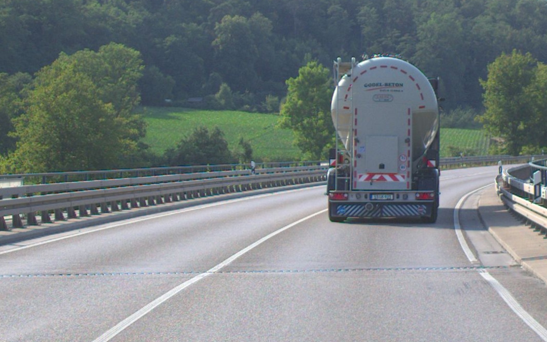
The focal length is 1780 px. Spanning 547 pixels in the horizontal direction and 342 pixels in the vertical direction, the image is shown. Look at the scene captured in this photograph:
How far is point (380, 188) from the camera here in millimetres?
39781

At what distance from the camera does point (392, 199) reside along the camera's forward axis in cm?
3970

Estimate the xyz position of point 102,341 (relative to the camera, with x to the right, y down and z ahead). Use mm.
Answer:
(-1344, 1337, 14072)

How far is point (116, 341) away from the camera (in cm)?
1417

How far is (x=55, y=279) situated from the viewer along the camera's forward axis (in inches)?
816

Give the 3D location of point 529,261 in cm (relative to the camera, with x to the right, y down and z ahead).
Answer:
(368, 130, 2548)

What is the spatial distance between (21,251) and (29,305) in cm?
907

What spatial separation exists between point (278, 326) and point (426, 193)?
24591mm

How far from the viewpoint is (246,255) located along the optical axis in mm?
26102

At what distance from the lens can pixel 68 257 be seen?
25324mm

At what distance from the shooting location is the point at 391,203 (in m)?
39.7

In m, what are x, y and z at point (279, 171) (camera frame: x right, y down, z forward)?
(0.26, 0.02, 73.19)

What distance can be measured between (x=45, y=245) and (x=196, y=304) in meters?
10.6

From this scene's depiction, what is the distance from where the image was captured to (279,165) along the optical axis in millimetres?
75034

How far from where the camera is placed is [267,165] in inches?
2786
